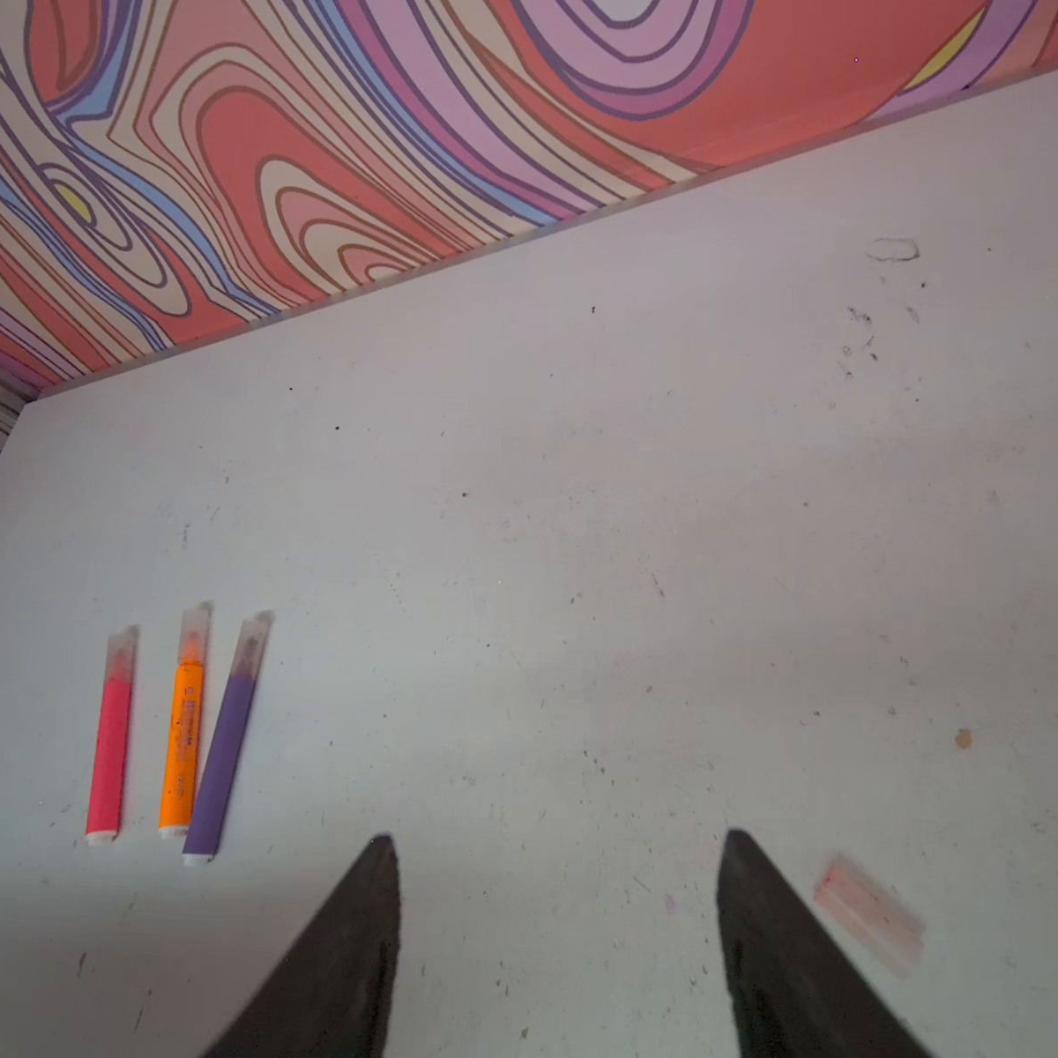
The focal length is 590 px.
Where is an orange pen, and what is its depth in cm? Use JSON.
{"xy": [197, 622], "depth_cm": 41.5}
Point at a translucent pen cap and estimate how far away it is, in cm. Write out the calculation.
Position in the image: (256, 629)
Edge pixels: (243, 677), (259, 613)
Apparent size = √((259 − 243)² + (677 − 613)²) = 66 px
Real size ≈ 4.1 cm
Distance from the camera = focal length × real size / apparent size = 590 × 4.1 / 66 = 36.7 cm
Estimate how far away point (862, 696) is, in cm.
26.4
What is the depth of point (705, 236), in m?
0.42
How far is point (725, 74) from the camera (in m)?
0.42
